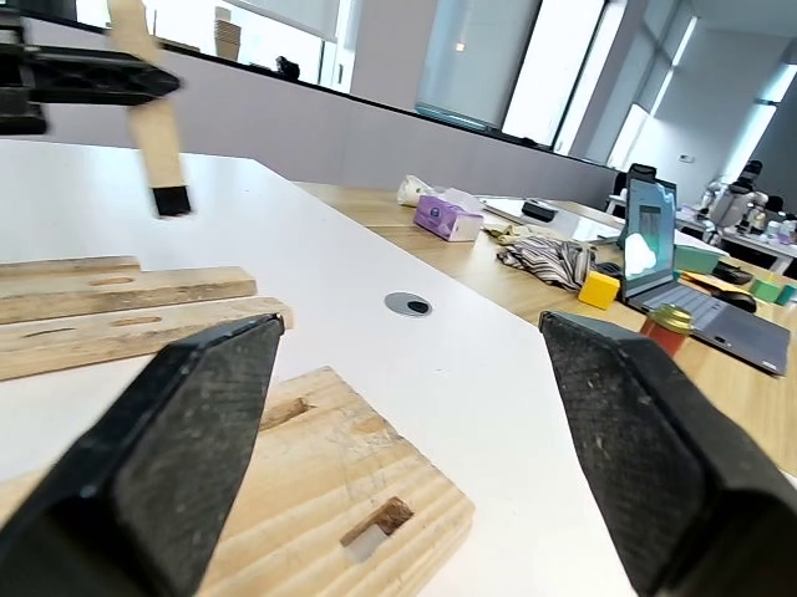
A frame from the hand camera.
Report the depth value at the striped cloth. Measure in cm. 73.2 cm
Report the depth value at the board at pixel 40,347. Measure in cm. 24.7 cm
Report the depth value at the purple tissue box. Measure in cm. 82.0 cm
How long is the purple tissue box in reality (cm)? 14.5 cm
